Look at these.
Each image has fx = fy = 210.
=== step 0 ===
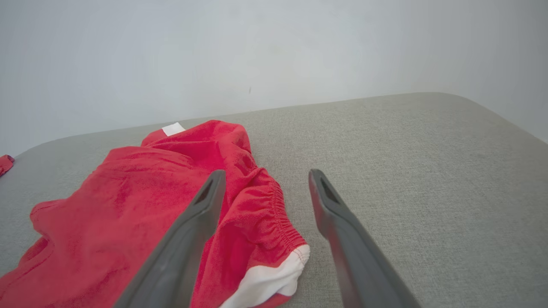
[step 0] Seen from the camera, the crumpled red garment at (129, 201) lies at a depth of one hundred seventy-one millimetres.
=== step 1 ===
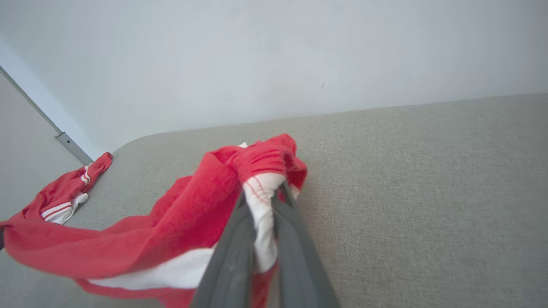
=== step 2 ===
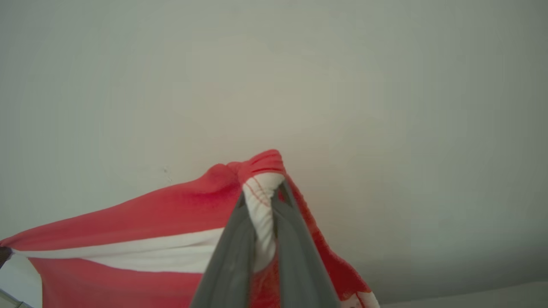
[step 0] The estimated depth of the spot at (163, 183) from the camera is one hundred seventy-five millimetres.
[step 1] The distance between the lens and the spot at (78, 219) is three hundred thirty-four millimetres.
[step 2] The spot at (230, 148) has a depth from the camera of three hundred twenty-five millimetres.
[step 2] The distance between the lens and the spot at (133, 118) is three hundred sixty millimetres.
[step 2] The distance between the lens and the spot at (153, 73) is three hundred thirty-one millimetres.
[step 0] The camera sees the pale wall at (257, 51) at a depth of four hundred ninety-two millimetres.
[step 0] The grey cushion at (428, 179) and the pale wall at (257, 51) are four hundred fifty-one millimetres apart.
